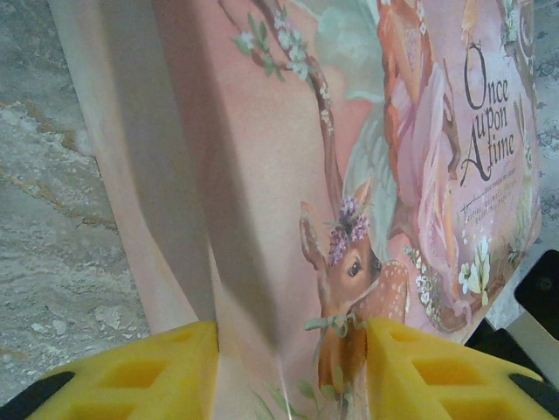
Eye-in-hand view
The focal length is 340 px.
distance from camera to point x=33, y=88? 10.5 cm
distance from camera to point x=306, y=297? 7.3 cm
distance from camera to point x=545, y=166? 54.1 cm
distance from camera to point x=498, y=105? 15.6 cm
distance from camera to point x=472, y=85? 13.4 cm
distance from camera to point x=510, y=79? 16.6 cm
